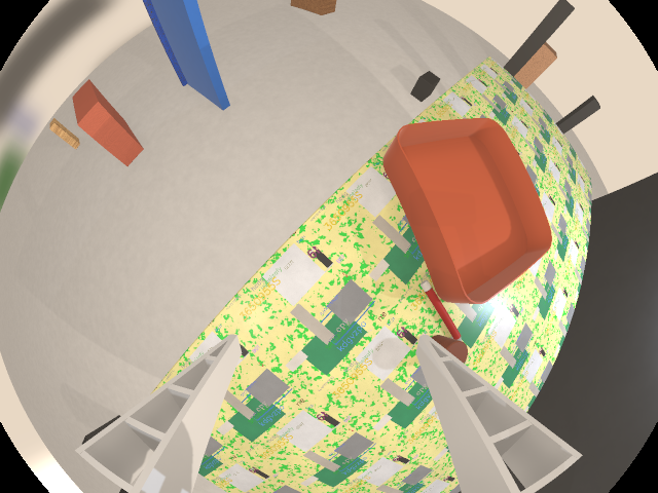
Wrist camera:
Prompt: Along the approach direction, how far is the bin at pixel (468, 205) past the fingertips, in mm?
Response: roughly 281 mm

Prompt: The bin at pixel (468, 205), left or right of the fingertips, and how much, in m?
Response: right by 0.244 m

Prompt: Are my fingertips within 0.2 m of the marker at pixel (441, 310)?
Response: no

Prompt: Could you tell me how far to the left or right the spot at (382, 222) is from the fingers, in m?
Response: right by 0.078 m

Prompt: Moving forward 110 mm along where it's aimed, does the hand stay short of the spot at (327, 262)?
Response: yes

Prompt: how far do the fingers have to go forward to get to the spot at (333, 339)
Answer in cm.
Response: roughly 17.0 cm

